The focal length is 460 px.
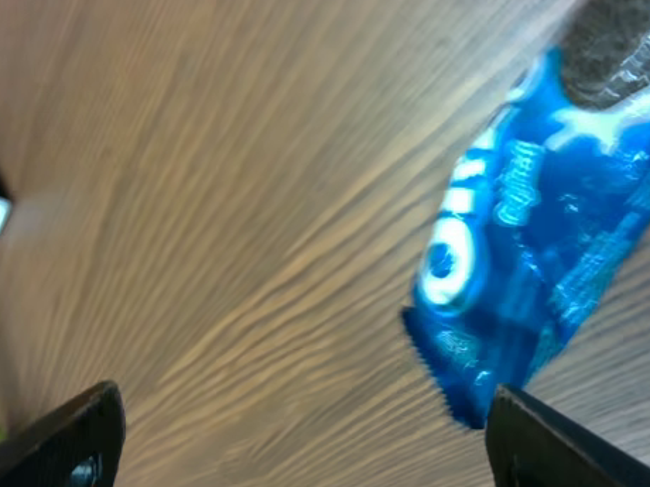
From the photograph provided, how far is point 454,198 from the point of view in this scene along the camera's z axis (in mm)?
178

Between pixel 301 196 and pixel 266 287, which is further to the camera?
pixel 266 287

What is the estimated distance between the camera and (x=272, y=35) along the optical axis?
8.17 inches

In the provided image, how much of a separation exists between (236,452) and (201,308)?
0.099 m

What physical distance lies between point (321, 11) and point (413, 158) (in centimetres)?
7.4

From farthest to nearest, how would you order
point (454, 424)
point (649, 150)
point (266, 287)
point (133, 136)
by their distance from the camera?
point (133, 136)
point (266, 287)
point (454, 424)
point (649, 150)

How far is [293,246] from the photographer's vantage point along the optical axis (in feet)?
0.755

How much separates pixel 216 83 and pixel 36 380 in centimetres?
39.8

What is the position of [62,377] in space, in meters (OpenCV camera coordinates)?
(-0.247, 0.127, 0.419)

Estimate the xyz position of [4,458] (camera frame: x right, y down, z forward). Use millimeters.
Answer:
(-44, 30, 61)

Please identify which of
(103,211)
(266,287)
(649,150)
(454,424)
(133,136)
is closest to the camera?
(649,150)

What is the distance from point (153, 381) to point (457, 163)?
0.888ft

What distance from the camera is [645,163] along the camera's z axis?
14.5 cm

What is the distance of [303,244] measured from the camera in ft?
0.743

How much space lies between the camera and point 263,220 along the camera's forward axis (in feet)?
0.776

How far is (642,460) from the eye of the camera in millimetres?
167

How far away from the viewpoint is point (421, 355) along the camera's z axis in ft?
0.656

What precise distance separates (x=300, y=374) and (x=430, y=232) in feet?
0.365

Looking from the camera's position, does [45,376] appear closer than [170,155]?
No

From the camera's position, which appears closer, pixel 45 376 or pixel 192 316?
pixel 192 316

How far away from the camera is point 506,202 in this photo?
167mm

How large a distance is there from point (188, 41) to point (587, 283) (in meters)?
0.214

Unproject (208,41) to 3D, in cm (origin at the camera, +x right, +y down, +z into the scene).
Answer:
(-5.9, -10.3, 22.8)
